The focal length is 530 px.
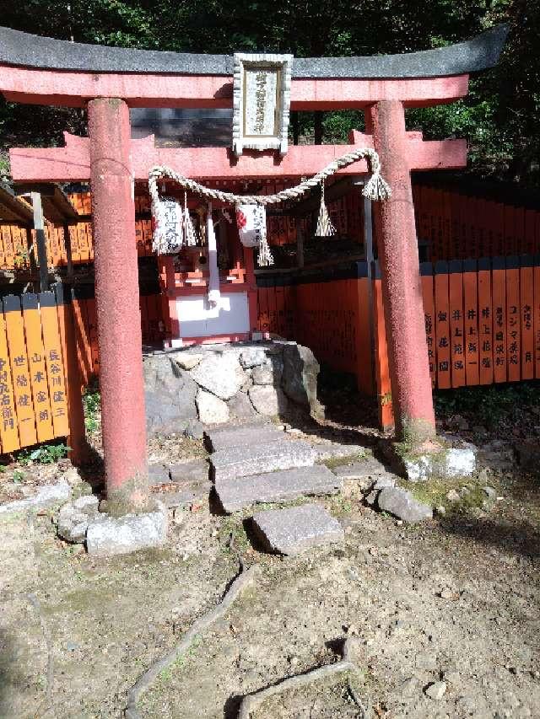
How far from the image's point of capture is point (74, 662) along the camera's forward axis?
138 inches

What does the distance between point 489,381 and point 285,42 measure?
12764 mm

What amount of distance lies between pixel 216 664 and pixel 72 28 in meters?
22.9

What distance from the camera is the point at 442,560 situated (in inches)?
177

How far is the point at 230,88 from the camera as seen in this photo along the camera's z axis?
5133 millimetres

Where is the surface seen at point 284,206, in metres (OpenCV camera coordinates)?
(0.33, -3.39, 11.66)

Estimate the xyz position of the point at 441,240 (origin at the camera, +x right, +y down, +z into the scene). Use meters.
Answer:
(4.32, -2.99, 13.29)

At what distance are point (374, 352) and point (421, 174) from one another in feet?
31.1

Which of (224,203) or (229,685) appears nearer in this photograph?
(229,685)

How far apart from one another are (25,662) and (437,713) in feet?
8.59

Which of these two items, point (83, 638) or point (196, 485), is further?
point (196, 485)

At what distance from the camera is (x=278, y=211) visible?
11.5 meters

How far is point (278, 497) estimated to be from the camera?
212 inches

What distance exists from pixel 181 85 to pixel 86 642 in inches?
188

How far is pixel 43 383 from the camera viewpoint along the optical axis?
593cm

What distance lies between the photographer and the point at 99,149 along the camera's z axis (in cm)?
483

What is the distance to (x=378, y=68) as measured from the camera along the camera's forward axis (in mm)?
5410

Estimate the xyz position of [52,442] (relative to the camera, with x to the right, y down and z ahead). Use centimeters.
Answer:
(-261, 100, 635)

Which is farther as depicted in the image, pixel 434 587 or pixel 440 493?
pixel 440 493

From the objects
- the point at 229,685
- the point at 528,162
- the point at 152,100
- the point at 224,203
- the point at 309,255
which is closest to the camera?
the point at 229,685

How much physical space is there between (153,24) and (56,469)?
18.8 m

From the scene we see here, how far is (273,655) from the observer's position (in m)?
3.48

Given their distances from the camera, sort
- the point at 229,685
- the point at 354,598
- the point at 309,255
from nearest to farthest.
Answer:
the point at 229,685, the point at 354,598, the point at 309,255
